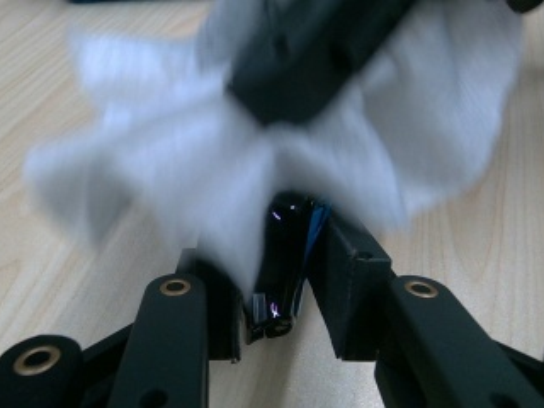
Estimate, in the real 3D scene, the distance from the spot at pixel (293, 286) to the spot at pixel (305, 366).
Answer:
4.8 centimeters
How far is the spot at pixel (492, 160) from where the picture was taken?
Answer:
18.9 centimeters
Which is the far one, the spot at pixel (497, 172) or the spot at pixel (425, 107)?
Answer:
The spot at pixel (497, 172)
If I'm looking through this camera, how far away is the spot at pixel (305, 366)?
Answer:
12.3 centimeters
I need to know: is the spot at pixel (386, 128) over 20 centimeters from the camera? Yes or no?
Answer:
No
